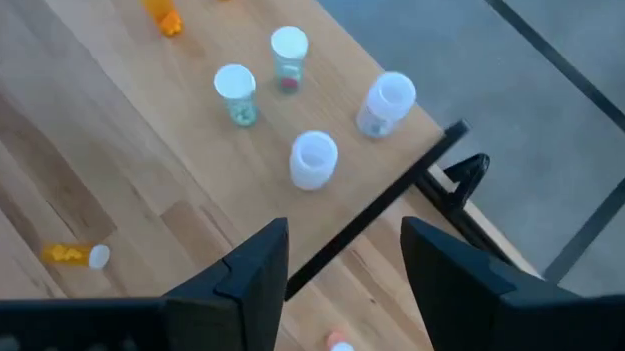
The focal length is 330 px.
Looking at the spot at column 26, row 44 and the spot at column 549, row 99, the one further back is the spot at column 549, row 99.
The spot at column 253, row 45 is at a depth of 29.8cm.
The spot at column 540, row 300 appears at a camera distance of 5.5cm.
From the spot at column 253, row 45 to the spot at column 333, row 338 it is 33.9cm.
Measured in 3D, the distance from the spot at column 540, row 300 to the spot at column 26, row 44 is 60.1cm.
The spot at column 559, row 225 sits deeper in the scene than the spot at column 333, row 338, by 90.8cm.
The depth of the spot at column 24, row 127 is 41.2cm.
